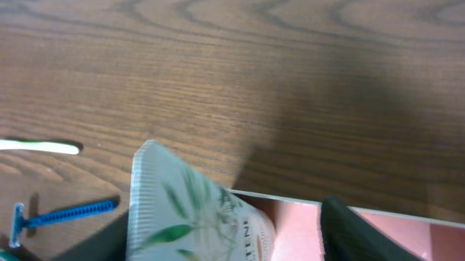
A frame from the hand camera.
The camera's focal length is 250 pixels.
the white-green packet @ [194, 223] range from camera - 8 cm
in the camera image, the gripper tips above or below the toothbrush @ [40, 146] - below
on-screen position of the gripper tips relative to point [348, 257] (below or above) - above
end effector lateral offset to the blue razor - 21 cm left
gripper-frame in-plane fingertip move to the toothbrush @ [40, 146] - 25 cm left / 8 cm down
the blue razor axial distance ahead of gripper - 13 cm
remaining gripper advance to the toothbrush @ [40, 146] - 19 cm
